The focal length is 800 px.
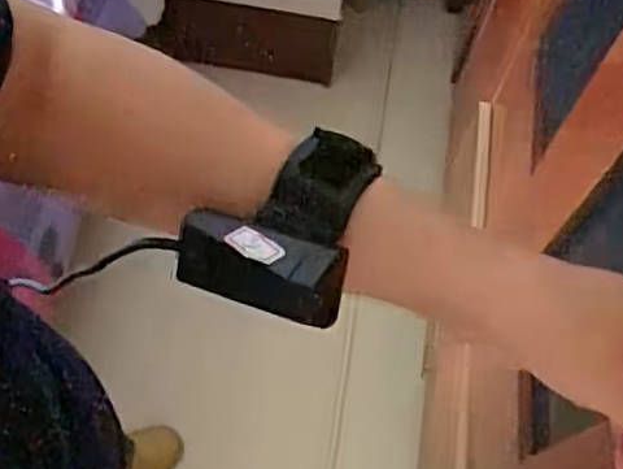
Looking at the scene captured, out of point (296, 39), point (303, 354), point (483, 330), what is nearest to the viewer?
point (483, 330)

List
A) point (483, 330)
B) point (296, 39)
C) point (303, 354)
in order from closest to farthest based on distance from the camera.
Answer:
point (483, 330) → point (303, 354) → point (296, 39)

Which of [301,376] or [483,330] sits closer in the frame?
[483,330]

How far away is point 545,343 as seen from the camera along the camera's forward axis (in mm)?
313

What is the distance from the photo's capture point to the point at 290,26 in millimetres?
1463

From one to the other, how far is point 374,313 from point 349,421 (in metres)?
0.200

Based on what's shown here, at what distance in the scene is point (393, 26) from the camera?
4.948 ft

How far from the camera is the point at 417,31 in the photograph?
1504 millimetres

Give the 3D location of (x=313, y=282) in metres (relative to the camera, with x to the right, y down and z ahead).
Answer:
(0.001, 0.018, 0.303)

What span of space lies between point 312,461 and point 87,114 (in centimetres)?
109.1

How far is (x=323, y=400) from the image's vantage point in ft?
4.368

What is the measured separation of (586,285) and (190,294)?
3.445 feet

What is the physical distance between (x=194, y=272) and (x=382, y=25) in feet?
4.104

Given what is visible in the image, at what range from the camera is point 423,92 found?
1563 millimetres

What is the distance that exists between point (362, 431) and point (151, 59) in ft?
3.477

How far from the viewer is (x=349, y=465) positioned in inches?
52.46

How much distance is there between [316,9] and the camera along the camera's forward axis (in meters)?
1.420

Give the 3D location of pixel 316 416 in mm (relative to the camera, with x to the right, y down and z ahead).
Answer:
(8, 301, 1338)

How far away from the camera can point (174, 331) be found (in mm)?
1348

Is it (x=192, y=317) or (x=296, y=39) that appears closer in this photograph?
(x=192, y=317)

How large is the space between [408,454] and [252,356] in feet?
0.978

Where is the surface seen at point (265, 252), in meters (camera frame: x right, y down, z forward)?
(-0.018, 0.007, 0.314)

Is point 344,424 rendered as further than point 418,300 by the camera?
Yes
